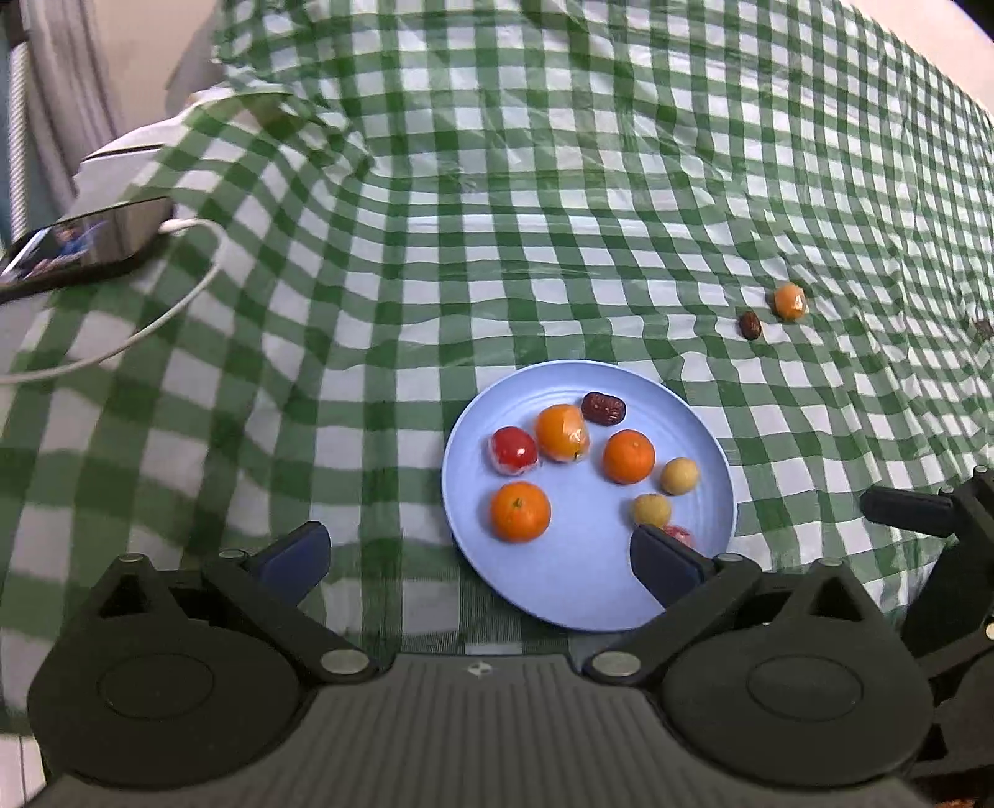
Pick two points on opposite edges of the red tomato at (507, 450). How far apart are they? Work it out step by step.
True size ~ 3.2 cm
Opposite edges: (489, 450), (537, 450)
Size in pixels = 537 - 489 = 48 px
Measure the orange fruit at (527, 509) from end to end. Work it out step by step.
True size ~ 3.6 cm
Opposite edges: (490, 519), (549, 504)
Size in pixels = sqrt((549 - 490)**2 + (519 - 504)**2) = 61 px
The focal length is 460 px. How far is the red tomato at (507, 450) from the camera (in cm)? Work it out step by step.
Distance from the camera = focal length * true size / size in pixels = 460 * 3.2 / 48 = 30.7 cm
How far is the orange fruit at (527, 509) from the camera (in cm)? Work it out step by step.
Distance from the camera = focal length * true size / size in pixels = 460 * 3.6 / 61 = 27.1 cm
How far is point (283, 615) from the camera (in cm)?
7.1
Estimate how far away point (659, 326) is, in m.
0.409
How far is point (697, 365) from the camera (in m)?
0.383
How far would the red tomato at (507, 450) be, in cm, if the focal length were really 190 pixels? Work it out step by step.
Distance from the camera = focal length * true size / size in pixels = 190 * 3.2 / 48 = 12.7 cm
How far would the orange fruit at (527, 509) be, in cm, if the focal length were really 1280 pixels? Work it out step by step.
Distance from the camera = focal length * true size / size in pixels = 1280 * 3.6 / 61 = 75.5 cm
